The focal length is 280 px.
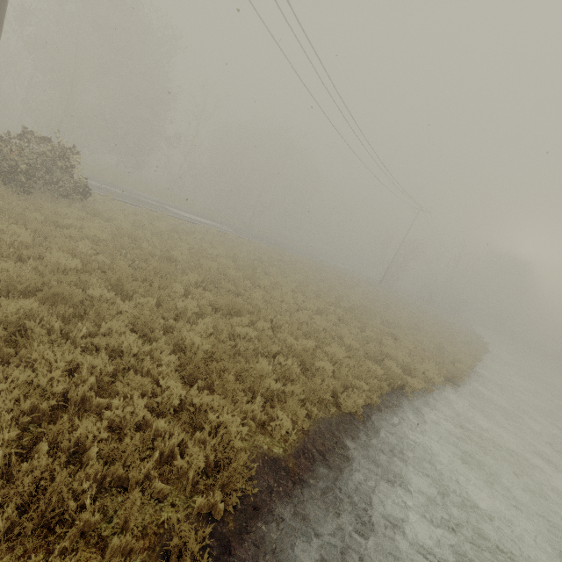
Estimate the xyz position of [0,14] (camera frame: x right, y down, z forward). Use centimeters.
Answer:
(-752, -715, 754)

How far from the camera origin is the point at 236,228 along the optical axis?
100ft

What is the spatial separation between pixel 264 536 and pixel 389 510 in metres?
2.61

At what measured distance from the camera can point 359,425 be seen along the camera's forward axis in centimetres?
679

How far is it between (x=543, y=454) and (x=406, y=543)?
32.1 feet

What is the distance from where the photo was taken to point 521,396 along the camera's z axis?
1711cm

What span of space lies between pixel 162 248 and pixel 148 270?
12.1 feet

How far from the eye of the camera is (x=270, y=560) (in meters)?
3.40

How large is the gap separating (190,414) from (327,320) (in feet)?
29.0

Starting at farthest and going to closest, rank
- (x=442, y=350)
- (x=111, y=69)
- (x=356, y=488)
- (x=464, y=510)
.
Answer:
(x=111, y=69) → (x=442, y=350) → (x=464, y=510) → (x=356, y=488)

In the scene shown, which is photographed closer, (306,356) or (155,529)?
(155,529)

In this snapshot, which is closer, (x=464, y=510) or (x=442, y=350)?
(x=464, y=510)

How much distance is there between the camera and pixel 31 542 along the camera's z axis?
258 cm

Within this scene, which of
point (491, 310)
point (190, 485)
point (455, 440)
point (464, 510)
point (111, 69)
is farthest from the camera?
point (491, 310)

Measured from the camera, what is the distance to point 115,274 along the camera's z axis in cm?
791

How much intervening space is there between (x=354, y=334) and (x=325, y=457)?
7.96 m

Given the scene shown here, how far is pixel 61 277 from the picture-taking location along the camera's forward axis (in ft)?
22.1

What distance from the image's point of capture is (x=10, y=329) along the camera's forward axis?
4.52 meters

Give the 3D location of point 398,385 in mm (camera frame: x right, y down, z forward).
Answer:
(4113, 3651, 9859)

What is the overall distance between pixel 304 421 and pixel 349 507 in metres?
1.51

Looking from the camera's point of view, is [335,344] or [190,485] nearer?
[190,485]
